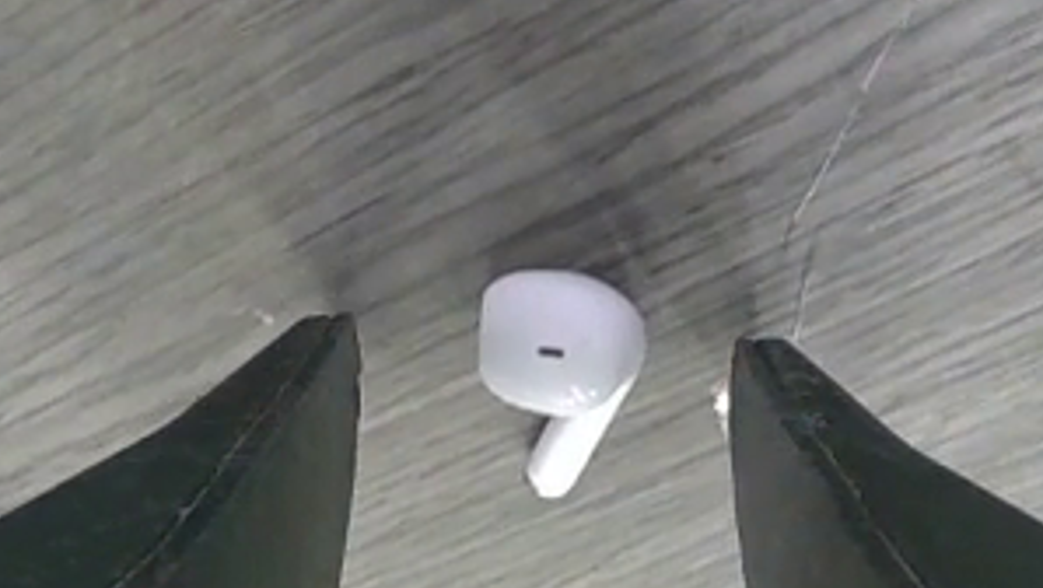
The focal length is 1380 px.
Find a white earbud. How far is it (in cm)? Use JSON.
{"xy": [565, 337], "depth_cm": 14.4}
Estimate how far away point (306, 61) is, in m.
0.137
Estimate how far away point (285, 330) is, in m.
0.150
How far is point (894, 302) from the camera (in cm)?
15.1
